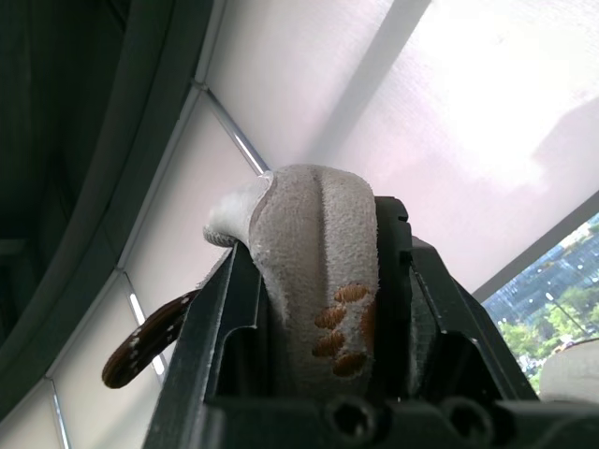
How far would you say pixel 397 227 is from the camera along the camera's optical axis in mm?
76

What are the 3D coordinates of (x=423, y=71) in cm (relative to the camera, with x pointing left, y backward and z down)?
(-27.1, -75.3, -31.9)

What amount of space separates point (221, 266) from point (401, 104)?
0.821m

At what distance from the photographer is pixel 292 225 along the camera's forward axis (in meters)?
0.068

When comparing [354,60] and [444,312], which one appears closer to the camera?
[444,312]

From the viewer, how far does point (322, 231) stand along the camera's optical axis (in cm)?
7.0

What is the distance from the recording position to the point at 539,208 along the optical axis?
679 millimetres

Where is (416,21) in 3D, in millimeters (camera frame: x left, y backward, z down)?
(-249, -728, -412)

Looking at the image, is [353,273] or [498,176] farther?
[498,176]

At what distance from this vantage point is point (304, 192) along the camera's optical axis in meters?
0.073

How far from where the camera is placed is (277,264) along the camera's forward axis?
2.53 inches

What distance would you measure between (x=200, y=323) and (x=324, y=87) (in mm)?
940

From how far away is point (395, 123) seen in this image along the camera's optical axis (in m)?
0.826

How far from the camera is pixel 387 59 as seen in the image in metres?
0.792

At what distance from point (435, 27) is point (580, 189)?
1.354 feet

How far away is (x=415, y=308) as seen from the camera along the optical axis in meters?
0.064

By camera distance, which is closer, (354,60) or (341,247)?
(341,247)

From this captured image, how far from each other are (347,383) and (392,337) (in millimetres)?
12

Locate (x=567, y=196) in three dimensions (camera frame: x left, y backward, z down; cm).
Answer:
(-49.9, -64.3, -4.6)
